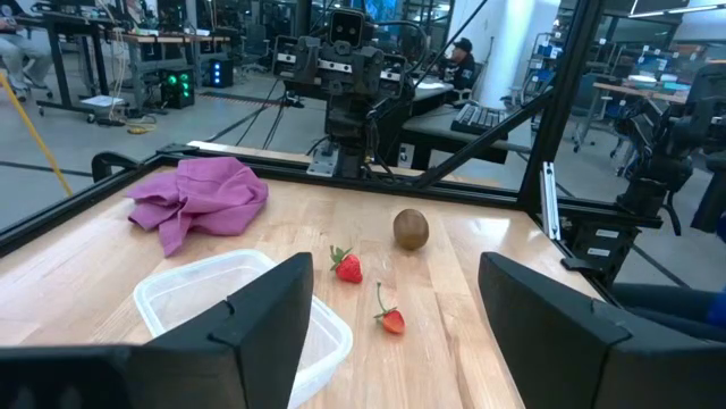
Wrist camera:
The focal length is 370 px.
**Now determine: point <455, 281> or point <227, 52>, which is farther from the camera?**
point <227, 52>

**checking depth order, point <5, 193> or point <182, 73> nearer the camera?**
point <5, 193>

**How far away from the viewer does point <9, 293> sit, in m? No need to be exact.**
0.4

